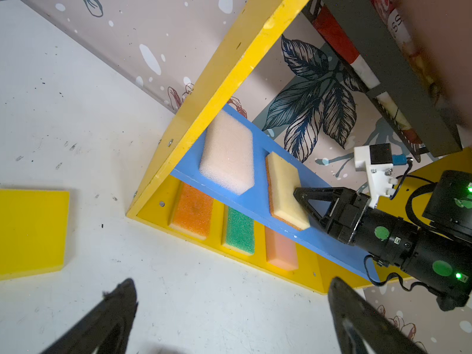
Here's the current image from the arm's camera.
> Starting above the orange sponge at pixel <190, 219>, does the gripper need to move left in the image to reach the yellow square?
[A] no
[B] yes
[B]
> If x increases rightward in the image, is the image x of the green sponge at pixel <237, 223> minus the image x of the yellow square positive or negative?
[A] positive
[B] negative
[A]
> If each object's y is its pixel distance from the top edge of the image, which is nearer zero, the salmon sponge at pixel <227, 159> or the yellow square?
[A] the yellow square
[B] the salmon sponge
[B]
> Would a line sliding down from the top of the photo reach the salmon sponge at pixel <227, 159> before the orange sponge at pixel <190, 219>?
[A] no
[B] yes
[B]
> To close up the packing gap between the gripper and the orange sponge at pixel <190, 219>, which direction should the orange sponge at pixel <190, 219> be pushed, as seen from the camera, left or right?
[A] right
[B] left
[A]
